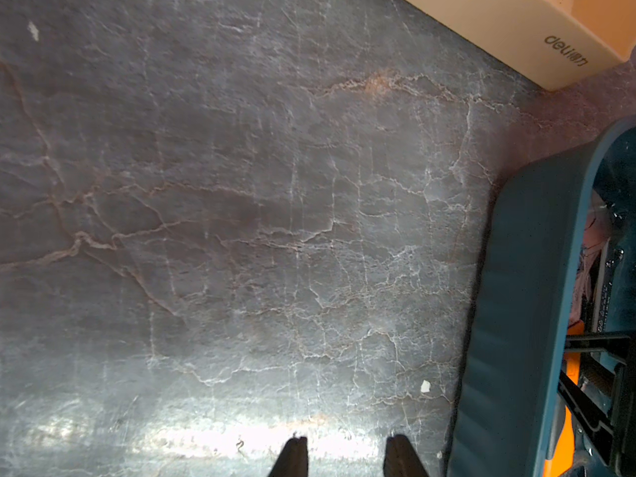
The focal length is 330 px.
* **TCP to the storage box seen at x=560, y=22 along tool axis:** 135 millimeters
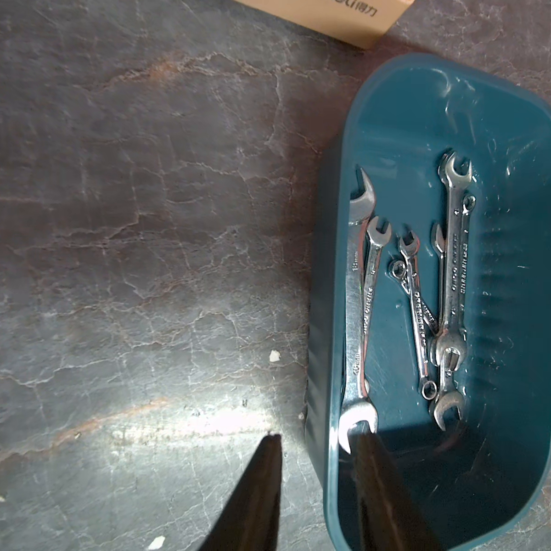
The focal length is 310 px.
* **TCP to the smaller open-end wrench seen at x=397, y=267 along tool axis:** 138 millimeters
